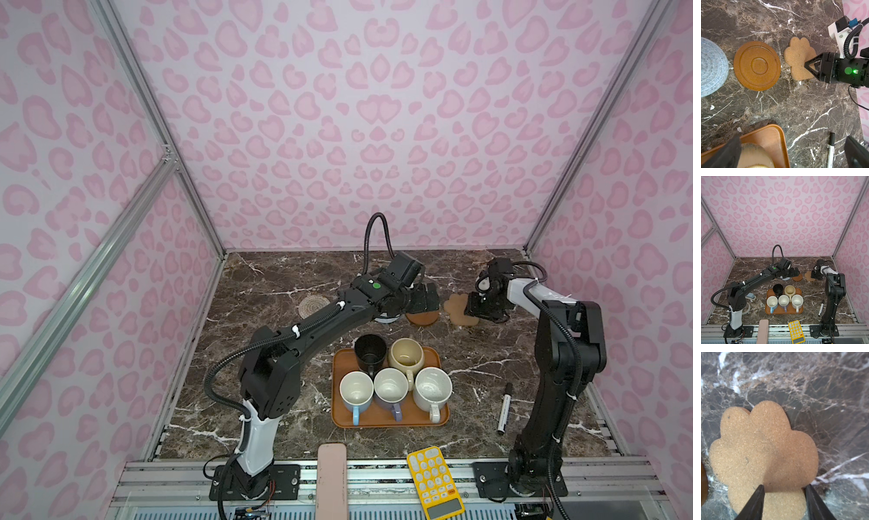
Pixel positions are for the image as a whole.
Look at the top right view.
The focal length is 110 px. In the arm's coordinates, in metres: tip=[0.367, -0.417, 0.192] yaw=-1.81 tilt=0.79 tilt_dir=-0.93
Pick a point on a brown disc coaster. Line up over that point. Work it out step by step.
Brown disc coaster: pixel (756, 65)
Where the gripper would land: (747, 113)
Error right in the picture: about 0.015 m
Error up in the picture: about 0.102 m
Picture right, in the arm's axes = (cos(yaw), sin(yaw)) = (cos(-1.81), sin(-1.81)) = (-0.237, -0.972)
Picture up, in the arm's axes = (-sin(yaw), cos(yaw)) = (0.972, -0.237)
Move = error right * picture right + error up * picture up = 0.015 * (-0.237, -0.972) + 0.102 * (0.972, -0.237) = (0.096, -0.039) m
Goal = tip + move = (0.367, -0.417) + (0.096, -0.039) = (0.463, -0.456) m
Length of the move = sqrt(0.096^2 + (-0.039)^2) = 0.104 m
Lined up already (within 0.02 m)? 0.104 >= 0.02, so no
